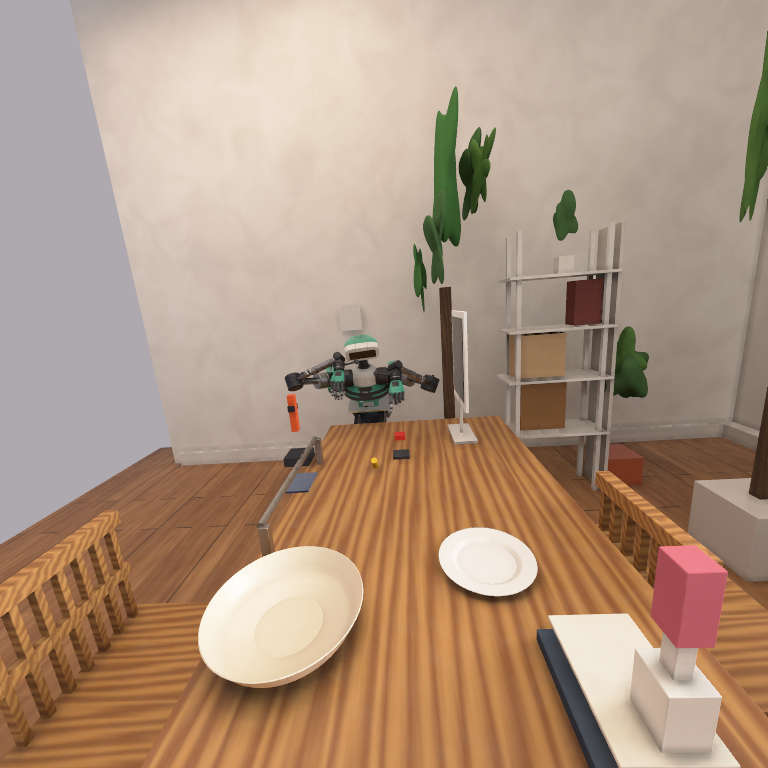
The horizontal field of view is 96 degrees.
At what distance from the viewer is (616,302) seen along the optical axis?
2246 mm

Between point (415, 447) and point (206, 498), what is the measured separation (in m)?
2.087

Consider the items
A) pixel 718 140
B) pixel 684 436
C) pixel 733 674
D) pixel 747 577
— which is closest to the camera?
pixel 733 674

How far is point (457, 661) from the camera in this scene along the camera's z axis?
27.62 inches

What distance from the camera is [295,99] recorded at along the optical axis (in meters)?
2.826

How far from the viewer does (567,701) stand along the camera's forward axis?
595 millimetres

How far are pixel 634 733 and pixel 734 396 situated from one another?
4.000m

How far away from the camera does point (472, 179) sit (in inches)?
90.80

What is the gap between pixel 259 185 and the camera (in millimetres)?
2984

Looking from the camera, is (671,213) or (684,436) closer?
(671,213)

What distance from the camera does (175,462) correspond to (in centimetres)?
362.6

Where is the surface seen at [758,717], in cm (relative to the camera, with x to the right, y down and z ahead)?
(62.6, 55.7, 57.5)

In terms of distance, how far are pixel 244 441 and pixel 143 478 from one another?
976 millimetres

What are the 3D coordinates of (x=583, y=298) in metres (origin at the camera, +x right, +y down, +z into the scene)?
(1.353, -0.580, 2.334)

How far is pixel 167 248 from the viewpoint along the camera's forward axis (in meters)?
3.136

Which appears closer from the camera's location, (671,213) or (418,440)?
(418,440)

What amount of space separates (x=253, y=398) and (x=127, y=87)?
279.5 centimetres

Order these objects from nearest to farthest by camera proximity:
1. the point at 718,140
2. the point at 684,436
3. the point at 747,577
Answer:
the point at 747,577 < the point at 718,140 < the point at 684,436

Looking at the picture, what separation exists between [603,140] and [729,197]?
116.6 cm

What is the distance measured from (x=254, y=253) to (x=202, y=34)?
1.677 meters

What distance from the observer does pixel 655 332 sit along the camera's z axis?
3.125m

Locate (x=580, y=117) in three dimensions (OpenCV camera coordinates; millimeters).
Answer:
(1583, -2147, 2771)

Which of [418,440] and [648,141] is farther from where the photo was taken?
[648,141]
